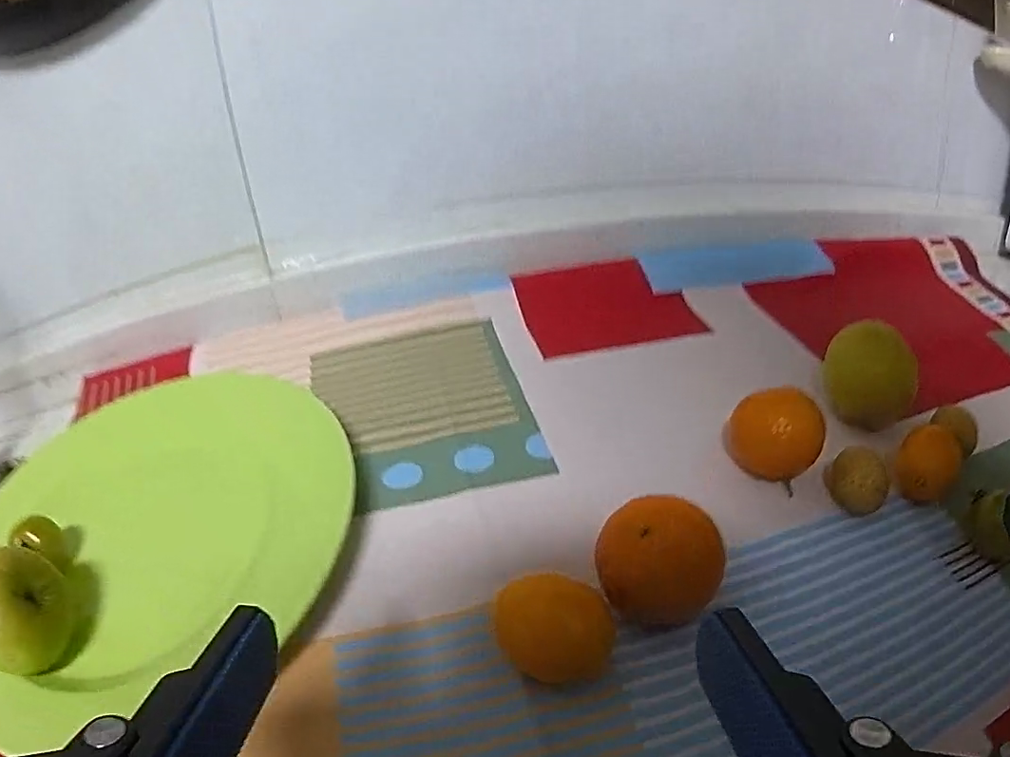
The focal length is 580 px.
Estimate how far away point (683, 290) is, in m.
0.345
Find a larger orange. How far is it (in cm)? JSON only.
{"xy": [659, 553], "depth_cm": 16.4}
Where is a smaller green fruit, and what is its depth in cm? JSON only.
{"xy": [860, 475], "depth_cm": 19.3}
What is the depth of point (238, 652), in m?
0.092
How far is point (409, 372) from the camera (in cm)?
30.3
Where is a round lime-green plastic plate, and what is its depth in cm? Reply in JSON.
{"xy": [205, 497], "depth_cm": 23.8}
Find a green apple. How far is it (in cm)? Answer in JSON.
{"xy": [15, 599], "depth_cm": 15.1}
